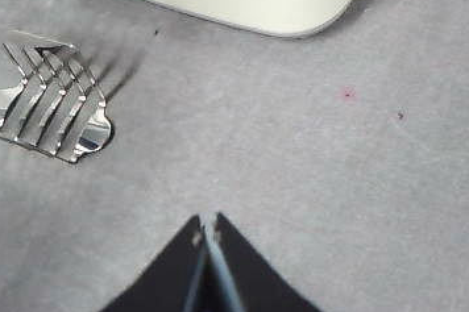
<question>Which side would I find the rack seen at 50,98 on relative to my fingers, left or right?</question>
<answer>Left</answer>
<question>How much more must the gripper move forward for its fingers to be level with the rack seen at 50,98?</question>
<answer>33.3cm</answer>
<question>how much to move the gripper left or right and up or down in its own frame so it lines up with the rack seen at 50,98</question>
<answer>12.3cm to the left, 8.3cm down</answer>
